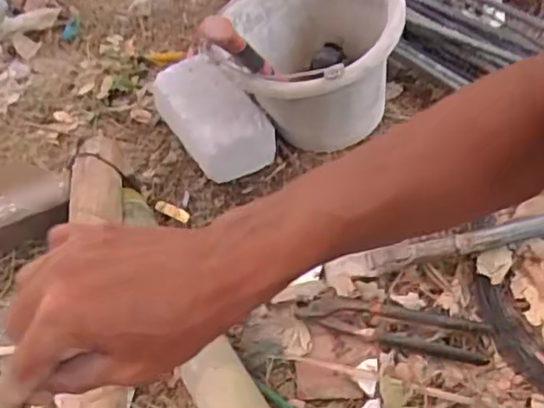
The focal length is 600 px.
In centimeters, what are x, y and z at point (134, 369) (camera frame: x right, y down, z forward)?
(-7.3, 9.0, 32.9)

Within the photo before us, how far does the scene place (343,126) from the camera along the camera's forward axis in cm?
80.0

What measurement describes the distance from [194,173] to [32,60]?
0.433 metres

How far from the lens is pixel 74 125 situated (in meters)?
0.973

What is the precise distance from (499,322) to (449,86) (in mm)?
381

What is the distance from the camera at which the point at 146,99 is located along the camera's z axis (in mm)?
1001

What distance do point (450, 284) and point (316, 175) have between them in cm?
39.1

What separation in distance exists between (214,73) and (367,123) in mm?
231

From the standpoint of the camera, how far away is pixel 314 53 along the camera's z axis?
2.975 feet

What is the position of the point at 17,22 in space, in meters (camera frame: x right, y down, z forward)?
(-0.437, -0.314, 1.109)

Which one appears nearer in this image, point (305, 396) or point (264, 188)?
point (305, 396)

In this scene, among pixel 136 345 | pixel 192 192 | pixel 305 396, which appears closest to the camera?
pixel 136 345

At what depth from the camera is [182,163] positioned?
0.874 meters

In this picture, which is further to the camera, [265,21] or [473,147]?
[265,21]

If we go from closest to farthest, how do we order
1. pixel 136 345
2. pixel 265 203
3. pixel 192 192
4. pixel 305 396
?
1. pixel 136 345
2. pixel 265 203
3. pixel 305 396
4. pixel 192 192

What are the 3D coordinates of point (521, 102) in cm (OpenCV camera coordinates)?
(14.7, -6.0, 34.5)

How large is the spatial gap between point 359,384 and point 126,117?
57.1 cm

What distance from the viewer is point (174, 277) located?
32.4cm

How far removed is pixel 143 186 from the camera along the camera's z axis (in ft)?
2.811

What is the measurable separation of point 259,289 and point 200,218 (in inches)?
19.37

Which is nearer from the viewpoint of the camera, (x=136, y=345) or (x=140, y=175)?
(x=136, y=345)

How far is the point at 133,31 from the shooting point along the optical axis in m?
1.099

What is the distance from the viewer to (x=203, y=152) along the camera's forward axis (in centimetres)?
82.3
